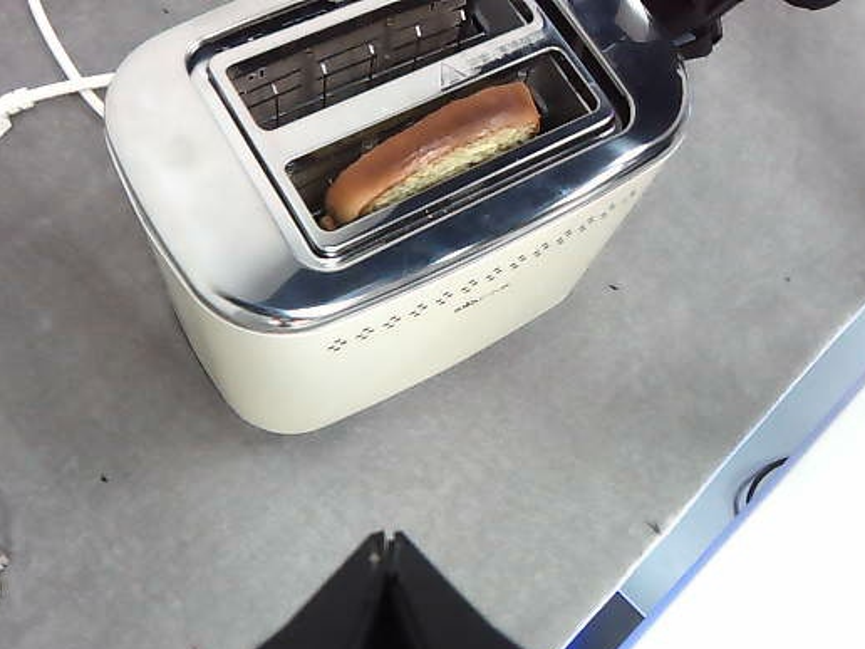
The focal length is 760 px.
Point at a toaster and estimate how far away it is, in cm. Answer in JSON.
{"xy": [242, 109], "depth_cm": 31.6}
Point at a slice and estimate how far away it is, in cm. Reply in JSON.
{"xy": [483, 124], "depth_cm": 31.5}
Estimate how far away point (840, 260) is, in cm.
54.4
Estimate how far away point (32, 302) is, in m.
0.478
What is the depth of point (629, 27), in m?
0.353
